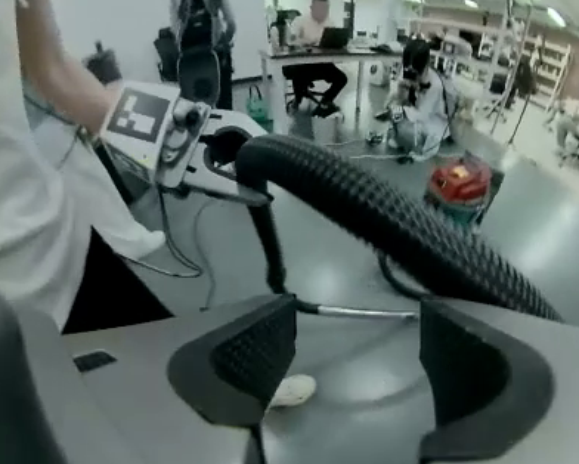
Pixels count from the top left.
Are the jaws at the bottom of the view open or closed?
Open
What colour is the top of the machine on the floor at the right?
The top of the machine is red.
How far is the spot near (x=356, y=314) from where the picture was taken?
Estimated at 0.89 meters.
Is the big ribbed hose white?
No, the ribbed hose is black.
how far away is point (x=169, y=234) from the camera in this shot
That's 1.37 meters.
